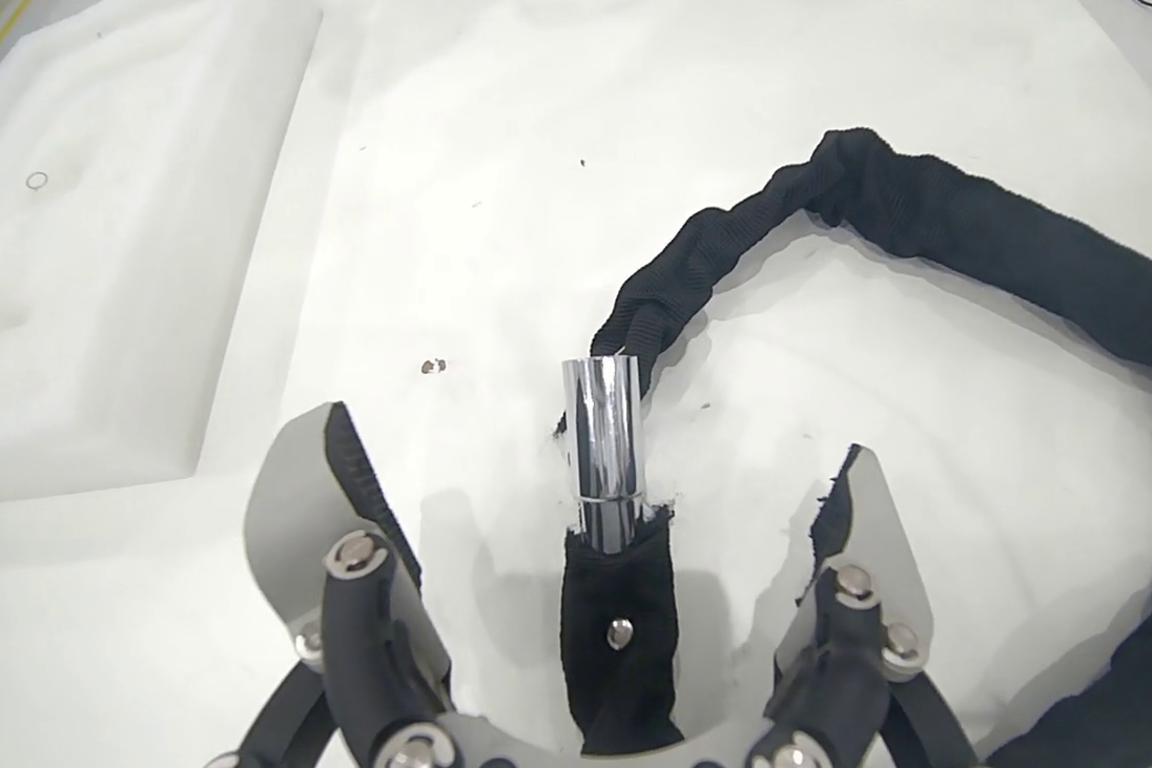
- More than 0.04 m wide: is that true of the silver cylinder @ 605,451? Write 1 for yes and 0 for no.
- 0
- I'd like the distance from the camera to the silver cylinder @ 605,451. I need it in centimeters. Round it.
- Around 12 cm.
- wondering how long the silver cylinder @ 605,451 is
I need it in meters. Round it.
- Around 0.05 m.
